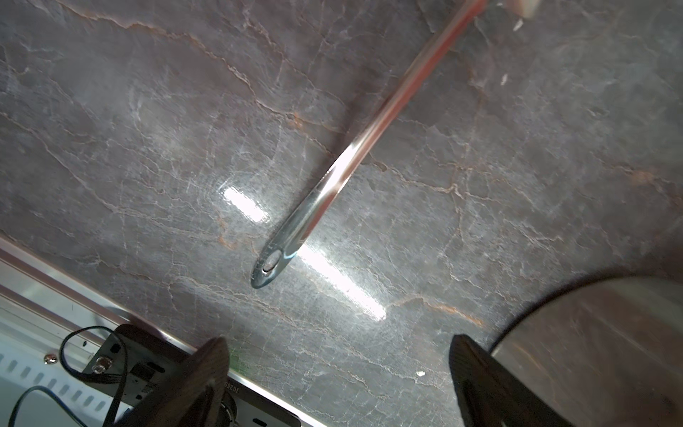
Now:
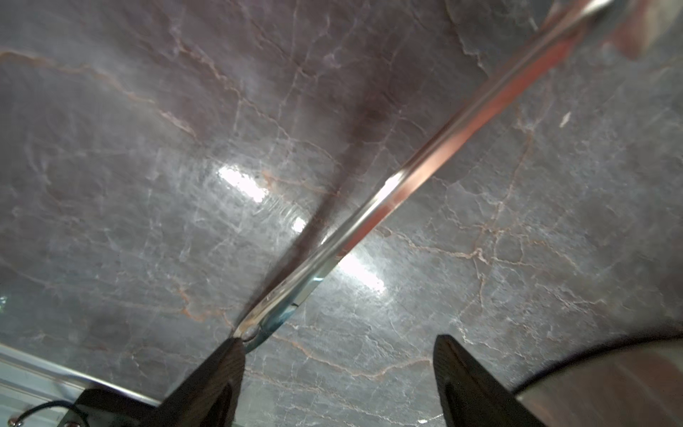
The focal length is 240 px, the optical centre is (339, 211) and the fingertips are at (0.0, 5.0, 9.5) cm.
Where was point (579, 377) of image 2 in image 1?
[551, 314]
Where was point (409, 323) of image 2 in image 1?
[404, 256]
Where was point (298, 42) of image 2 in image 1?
[324, 22]
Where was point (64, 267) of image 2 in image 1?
[132, 193]
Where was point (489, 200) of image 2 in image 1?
[458, 141]
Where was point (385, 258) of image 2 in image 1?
[383, 191]
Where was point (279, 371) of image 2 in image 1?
[292, 307]
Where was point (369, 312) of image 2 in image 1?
[370, 244]
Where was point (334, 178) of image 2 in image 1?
[345, 120]
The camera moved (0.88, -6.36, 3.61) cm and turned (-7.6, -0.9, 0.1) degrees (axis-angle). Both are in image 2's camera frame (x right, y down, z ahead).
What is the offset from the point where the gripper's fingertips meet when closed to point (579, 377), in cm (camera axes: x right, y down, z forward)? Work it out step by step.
Match in image 1: (551, 314)
Lens distortion: small
Corrected for the turn = (551, 314) rotated by (7.6, 0.9, -0.1) degrees = (548, 279)
Shift in y = 279 − 377 = -98 px
Pixels from centre = 279 − 211 = 68 px
Depth = (focal length × move down − pixels from centre × move ahead) / shift = (240 × (-6.36) − 68 × 3.61) / (-98) = (-1526.4 − 245.48) / (-98) = -1771.88 / (-98) = 18.1 cm
Right of the camera ≈ 18.2 cm
Down from the camera ≈ 11.7 cm
Offset = (right, down, depth) − fingertips = (18.2, 11.7, 18.1) − (0.0, 5.0, 9.5) = (18.2, 6.7, 8.6) cm
Would the fingertips close on that exact spot? no
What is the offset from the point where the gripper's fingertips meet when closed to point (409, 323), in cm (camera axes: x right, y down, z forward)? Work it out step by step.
Match in image 1: (404, 256)
Lens distortion: small
Corrected for the turn = (404, 256) rotated by (7.6, 0.9, -0.1) degrees = (407, 224)
Shift in y = 224 − 323 = -99 px
Pixels from centre = 224 − 211 = 13 px
Depth = (focal length × move down − pixels from centre × move ahead) / shift = (240 × (-6.36) − 13 × 3.61) / (-99) = (-1526.4 − 46.93) / (-99) = -1573.33 / (-99) = 15.9 cm
Right of the camera ≈ 4.7 cm
Down from the camera ≈ 7.0 cm
Offset = (right, down, depth) − fingertips = (4.7, 7.0, 15.9) − (0.0, 5.0, 9.5) = (4.7, 2.0, 6.4) cm
Would the fingertips close on that exact spot? no
